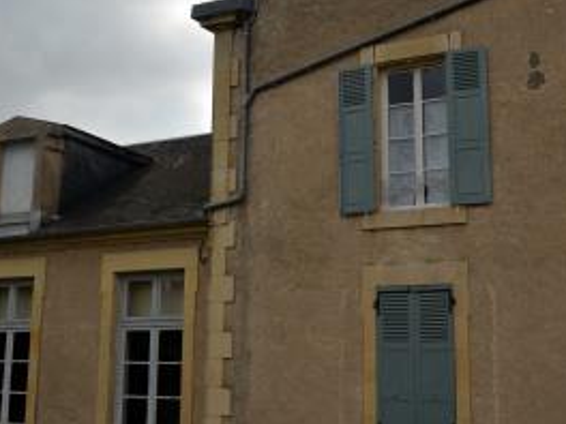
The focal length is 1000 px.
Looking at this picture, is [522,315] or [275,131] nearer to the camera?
[522,315]

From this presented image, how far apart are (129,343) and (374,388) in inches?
140

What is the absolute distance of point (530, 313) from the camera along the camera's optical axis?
8975 mm

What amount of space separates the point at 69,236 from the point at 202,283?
6.84 feet

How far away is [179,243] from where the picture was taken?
11568 millimetres

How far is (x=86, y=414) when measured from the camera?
11817 mm

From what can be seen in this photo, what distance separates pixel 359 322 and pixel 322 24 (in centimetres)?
316

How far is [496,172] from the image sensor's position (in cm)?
933

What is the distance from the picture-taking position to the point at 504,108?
9405mm

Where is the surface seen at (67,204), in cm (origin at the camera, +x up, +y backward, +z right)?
(10, -1341, -291)

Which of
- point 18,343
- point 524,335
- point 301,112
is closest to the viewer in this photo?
point 524,335

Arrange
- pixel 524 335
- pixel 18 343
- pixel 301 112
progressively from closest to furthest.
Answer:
1. pixel 524 335
2. pixel 301 112
3. pixel 18 343

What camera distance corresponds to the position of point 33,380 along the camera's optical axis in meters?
12.3

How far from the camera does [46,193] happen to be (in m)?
13.2

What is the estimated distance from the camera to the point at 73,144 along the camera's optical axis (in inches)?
542

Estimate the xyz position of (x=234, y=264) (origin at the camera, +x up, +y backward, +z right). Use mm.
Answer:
(-553, -10676, -515)

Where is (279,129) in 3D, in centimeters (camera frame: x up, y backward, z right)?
(88, -1066, -4)

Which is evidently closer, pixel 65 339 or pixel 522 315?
pixel 522 315

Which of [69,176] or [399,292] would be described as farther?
[69,176]

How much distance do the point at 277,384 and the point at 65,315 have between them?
11.3ft

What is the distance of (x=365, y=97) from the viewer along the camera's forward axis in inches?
396

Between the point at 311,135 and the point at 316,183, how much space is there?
1.69 feet

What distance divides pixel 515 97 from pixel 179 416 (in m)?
5.11
